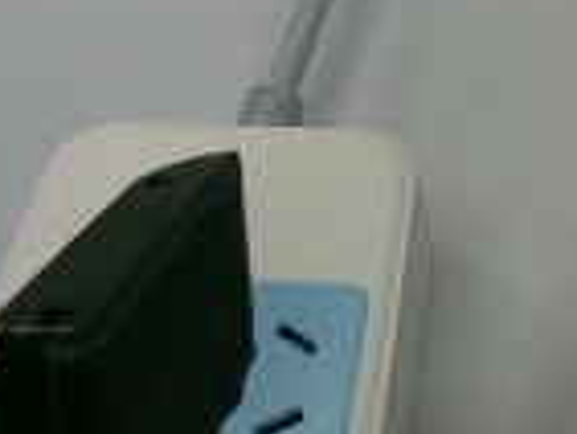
Query: I'm trying to figure out how much farther back point <435, 128> is than point <325, 137>. Any idea? Use centimeters. No need to be exact. Digits only.
Result: 3
Query: I'm trying to figure out how much farther back point <149, 104> is than point <325, 431>. Any idea? Use centimeters. No need to be exact. Digits only.
Result: 9
Query: I'm trying to figure out how much farther back point <206, 51> is than point <366, 419>. Any idea? Use centimeters. No need to be exact. Digits only.
Result: 9
Query: Less than 10 centimeters between the lens and point <38, 55>?
Result: no
Query: Distance of point <206, 51> relative to point <366, 419>? Use centimeters. No need to be exact. Digits only.
Result: 12
Query: Can you measure point <325, 137> to point <325, 431>? Use centimeters. No need to be exact. Digits only.
Result: 6
